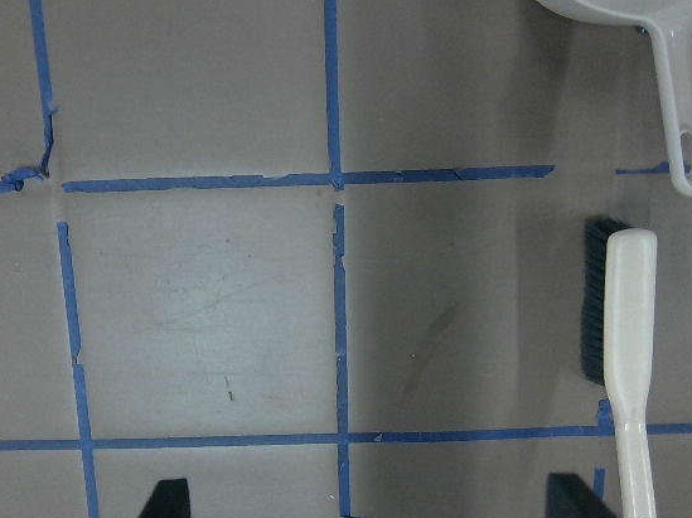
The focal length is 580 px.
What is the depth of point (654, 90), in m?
0.484
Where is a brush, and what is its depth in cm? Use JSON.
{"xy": [622, 252], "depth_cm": 45.2}
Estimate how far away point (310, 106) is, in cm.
48.8
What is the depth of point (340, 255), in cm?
51.2
